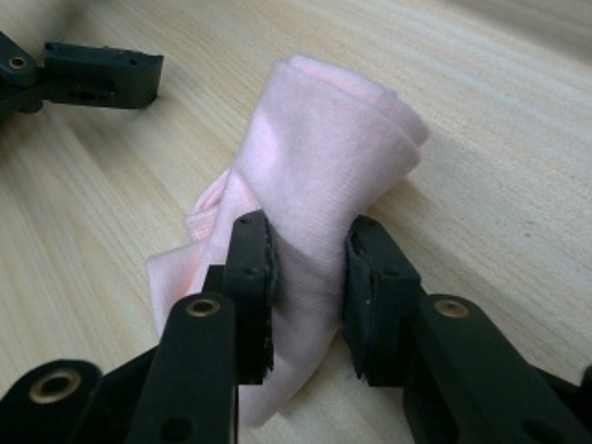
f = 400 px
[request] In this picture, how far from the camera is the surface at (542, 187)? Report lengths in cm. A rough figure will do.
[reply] 11
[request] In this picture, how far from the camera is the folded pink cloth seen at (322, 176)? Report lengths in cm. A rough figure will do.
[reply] 8
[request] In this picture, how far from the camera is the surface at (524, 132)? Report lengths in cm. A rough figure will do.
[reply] 11
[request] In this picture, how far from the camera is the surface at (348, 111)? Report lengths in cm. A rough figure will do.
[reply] 8
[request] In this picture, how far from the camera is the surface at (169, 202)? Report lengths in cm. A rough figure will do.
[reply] 15
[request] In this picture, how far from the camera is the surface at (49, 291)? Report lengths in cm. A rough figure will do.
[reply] 15
